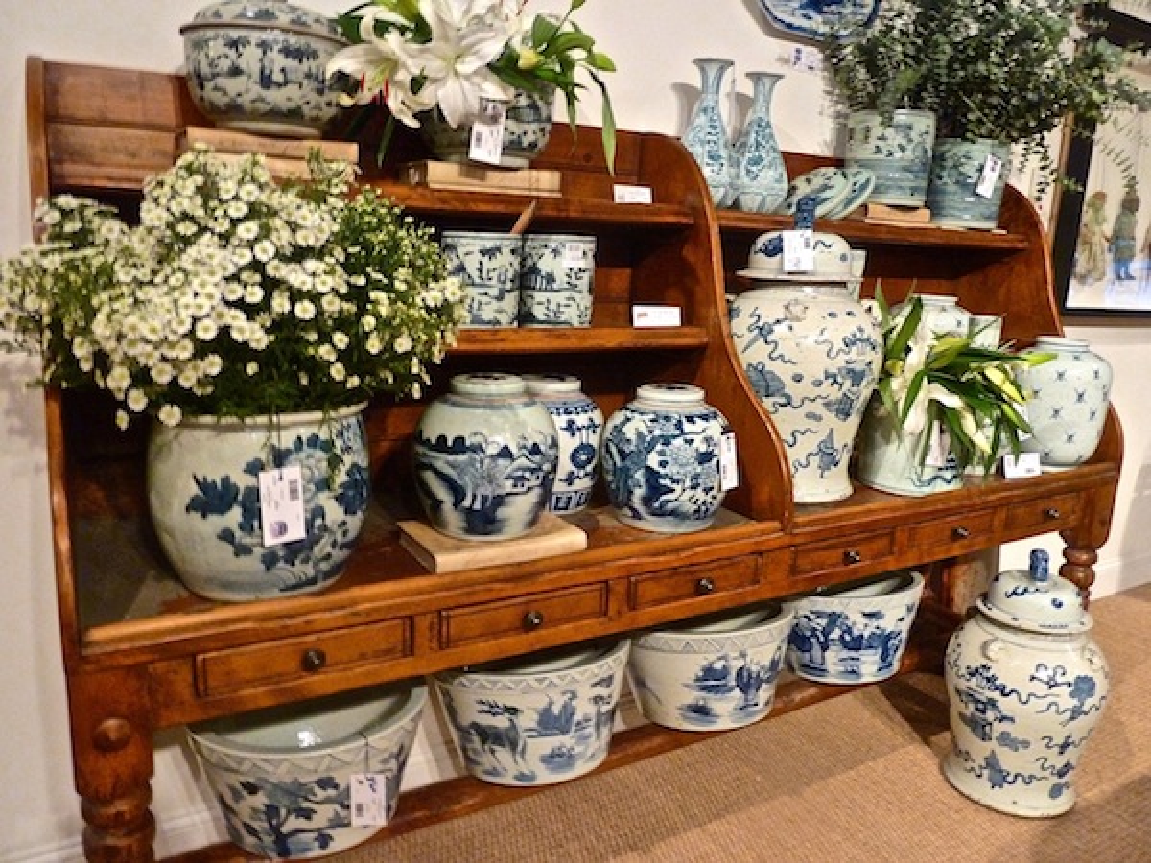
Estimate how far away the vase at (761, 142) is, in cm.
189.6
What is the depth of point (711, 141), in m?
1.994
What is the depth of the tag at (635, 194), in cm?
167.8
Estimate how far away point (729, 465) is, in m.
1.542
